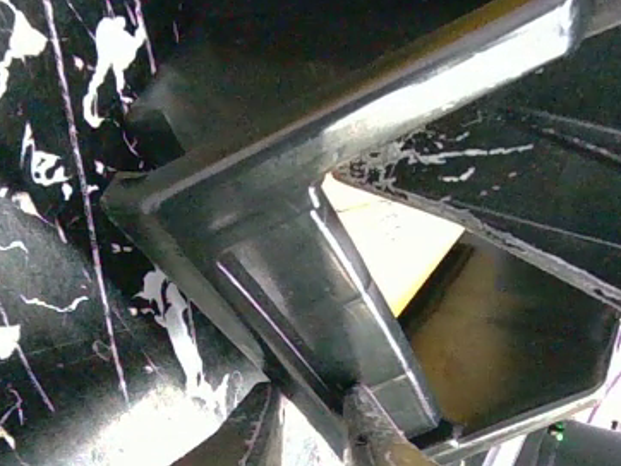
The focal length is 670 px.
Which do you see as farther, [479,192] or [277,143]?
[479,192]

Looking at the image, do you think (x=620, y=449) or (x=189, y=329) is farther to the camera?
(x=620, y=449)

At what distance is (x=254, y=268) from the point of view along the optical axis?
10.8 cm

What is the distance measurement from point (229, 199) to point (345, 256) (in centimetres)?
2.7

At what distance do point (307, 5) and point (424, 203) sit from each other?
0.041 metres

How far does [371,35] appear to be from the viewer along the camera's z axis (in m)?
0.105

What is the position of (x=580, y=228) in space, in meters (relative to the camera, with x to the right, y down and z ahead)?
(0.050, -0.001, 0.124)

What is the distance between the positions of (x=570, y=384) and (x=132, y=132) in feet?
0.385

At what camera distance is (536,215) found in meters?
0.125

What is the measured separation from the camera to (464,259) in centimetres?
20.0

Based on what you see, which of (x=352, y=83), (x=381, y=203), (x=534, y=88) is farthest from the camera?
(x=381, y=203)

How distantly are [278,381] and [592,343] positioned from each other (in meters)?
0.084

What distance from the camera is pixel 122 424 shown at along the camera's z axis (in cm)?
13.5

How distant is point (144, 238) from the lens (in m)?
0.098

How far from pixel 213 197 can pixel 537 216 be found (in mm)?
63

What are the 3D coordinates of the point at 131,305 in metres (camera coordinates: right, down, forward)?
(-0.036, 0.015, 0.135)

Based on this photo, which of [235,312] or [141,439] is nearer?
[235,312]

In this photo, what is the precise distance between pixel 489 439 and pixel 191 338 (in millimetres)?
79

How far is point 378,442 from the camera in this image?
102 mm

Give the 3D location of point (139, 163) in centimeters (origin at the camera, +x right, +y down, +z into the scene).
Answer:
(-3.3, -1.3, 13.3)

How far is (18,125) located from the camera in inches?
4.36

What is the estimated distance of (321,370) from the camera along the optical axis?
0.136m

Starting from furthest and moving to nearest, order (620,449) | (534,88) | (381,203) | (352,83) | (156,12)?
(620,449) > (381,203) > (156,12) > (534,88) > (352,83)
